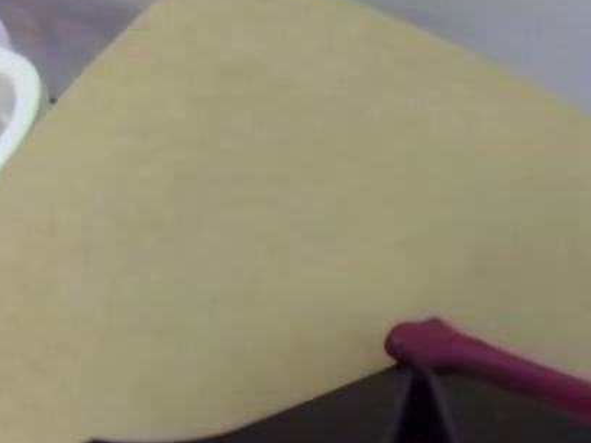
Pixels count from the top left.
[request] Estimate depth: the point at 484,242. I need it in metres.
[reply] 0.218 m
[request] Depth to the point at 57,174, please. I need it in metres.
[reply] 0.215 m
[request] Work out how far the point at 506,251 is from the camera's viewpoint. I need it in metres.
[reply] 0.218 m
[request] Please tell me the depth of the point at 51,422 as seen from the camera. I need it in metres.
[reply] 0.164 m
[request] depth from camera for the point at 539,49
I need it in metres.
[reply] 0.331 m
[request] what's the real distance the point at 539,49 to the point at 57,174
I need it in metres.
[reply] 0.333 m
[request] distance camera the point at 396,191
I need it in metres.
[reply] 0.227 m
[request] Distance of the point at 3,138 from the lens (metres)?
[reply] 0.232 m
